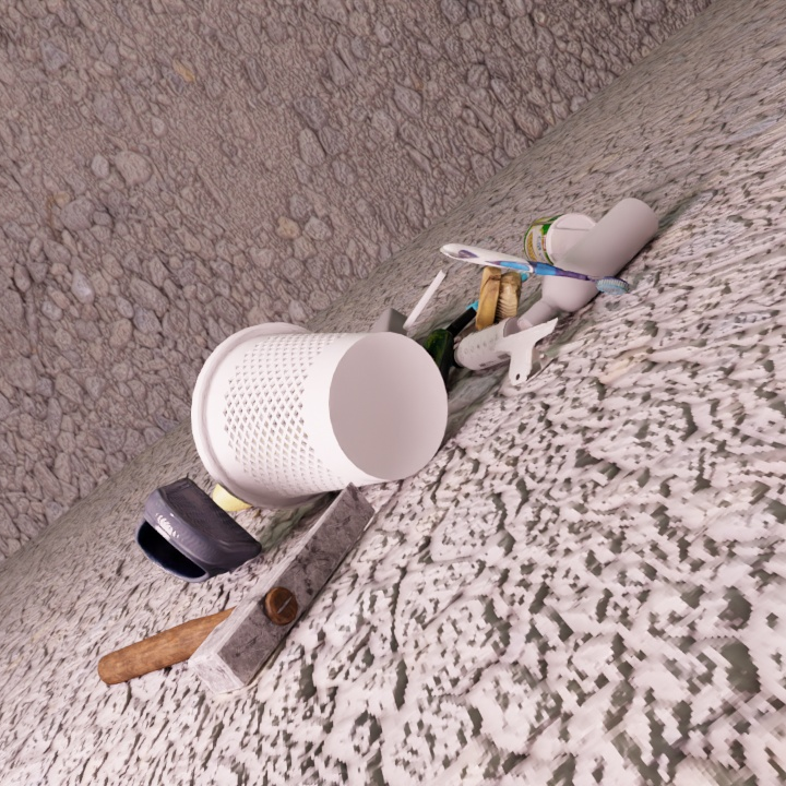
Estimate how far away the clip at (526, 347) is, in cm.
93.6
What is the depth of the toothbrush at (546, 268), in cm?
97.2
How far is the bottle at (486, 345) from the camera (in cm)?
105.0
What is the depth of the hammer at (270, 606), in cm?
90.1
